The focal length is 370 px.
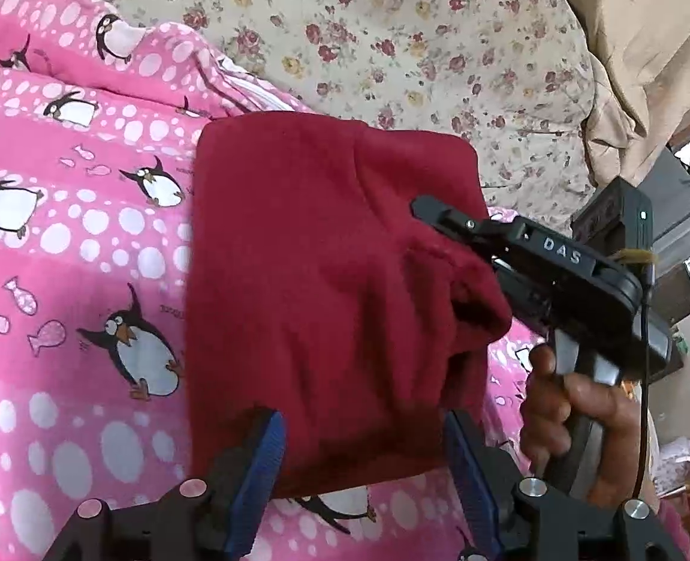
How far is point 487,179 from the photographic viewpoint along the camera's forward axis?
21.95 inches

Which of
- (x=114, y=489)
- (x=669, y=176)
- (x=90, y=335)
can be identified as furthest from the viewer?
(x=669, y=176)

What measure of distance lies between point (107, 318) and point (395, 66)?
0.45m

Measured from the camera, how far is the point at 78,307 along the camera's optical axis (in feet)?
0.48

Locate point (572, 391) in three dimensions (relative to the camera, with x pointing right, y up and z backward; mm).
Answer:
(121, -56, -162)

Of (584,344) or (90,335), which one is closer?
(90,335)

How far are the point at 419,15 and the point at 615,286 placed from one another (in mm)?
446

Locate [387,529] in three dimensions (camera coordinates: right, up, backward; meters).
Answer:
(0.022, -0.137, -0.170)

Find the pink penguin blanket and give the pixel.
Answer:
[37,254]

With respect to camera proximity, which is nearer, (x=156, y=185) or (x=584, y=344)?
(x=584, y=344)

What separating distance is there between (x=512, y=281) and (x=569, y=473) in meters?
0.13

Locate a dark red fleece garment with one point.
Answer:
[318, 290]

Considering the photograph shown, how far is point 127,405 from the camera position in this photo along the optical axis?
0.14m

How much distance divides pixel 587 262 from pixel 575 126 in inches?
26.73

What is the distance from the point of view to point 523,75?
19.95 inches

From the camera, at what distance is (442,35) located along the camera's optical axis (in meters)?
0.43

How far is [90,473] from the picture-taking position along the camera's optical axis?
10.5cm

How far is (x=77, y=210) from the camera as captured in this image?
177mm

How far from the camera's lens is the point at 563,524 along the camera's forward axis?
0.06 metres

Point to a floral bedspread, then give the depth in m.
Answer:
(367,20), 0.391 m
